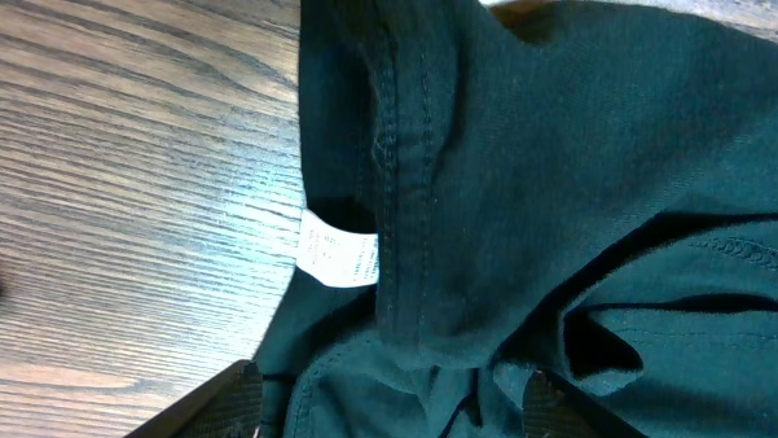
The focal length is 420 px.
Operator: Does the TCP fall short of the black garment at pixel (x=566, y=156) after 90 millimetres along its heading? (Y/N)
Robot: N
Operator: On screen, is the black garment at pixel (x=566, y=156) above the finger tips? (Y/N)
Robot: Y.
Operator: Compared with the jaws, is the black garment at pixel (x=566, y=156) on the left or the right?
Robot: For alignment with the black garment at pixel (x=566, y=156), the direction of travel is right.
